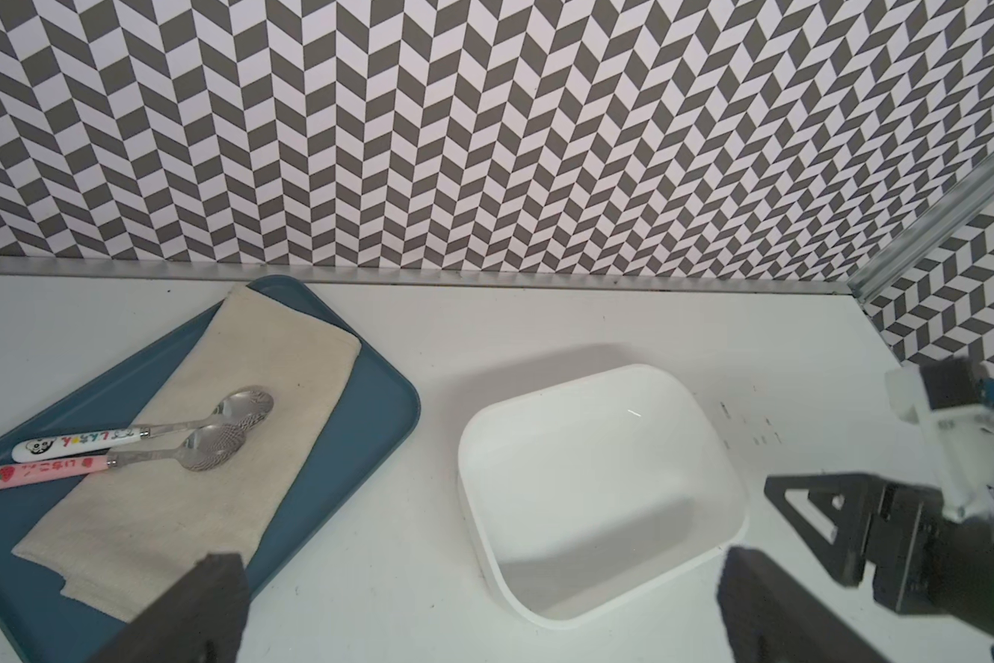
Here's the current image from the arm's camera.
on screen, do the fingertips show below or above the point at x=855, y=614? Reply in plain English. The fingertips appear above the point at x=855, y=614 in the picture.
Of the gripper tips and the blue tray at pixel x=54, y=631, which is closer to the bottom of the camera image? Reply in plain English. The blue tray at pixel x=54, y=631 is closer to the bottom edge than the gripper tips.
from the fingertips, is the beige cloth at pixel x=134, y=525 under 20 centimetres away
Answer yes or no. No
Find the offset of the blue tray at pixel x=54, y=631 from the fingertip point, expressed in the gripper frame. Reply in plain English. You'd move 26.5 centimetres left, 27.6 centimetres down and 13.6 centimetres forward.
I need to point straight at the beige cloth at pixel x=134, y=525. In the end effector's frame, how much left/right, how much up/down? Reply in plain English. The in-plane displacement from the gripper axis to the beige cloth at pixel x=134, y=525 amounts to 23.0 centimetres left and 24.6 centimetres down.
